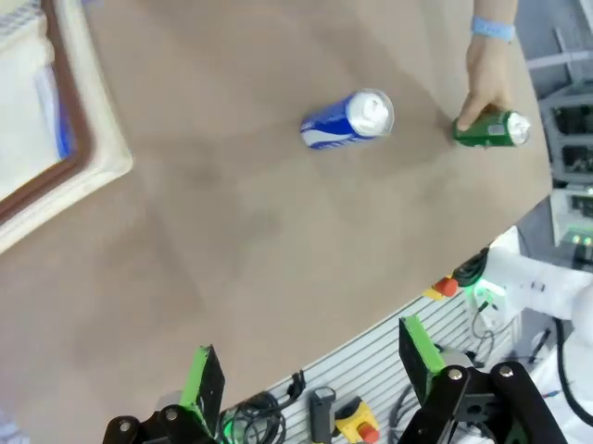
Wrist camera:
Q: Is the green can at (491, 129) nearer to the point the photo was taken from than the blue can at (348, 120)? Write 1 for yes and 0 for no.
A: 0
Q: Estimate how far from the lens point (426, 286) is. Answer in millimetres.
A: 547
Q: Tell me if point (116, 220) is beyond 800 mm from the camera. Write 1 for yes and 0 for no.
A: 0
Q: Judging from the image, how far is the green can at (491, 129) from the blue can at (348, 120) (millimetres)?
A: 263
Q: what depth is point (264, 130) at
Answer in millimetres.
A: 406
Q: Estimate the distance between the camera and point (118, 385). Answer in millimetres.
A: 371
